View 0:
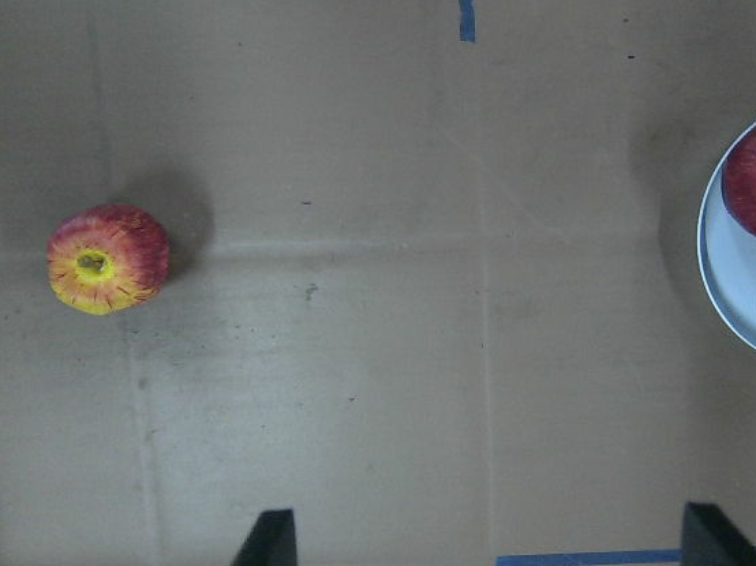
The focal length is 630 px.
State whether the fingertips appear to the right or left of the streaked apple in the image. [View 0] right
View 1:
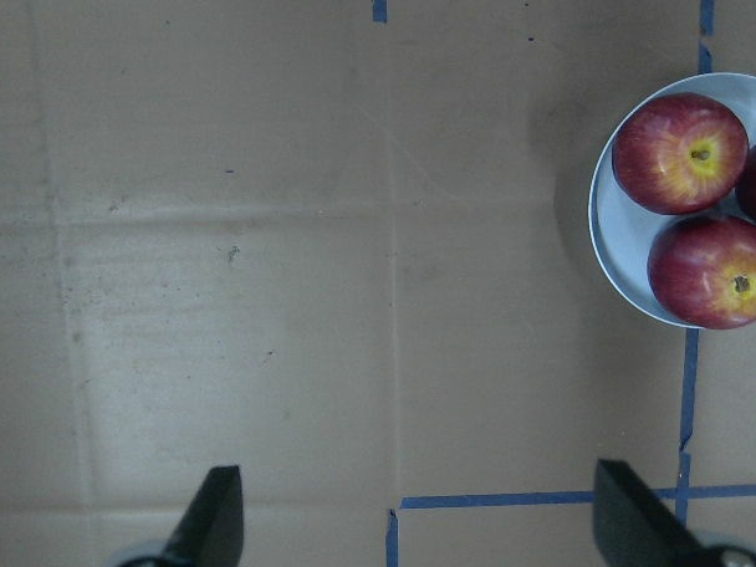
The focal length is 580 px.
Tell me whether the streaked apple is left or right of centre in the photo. right
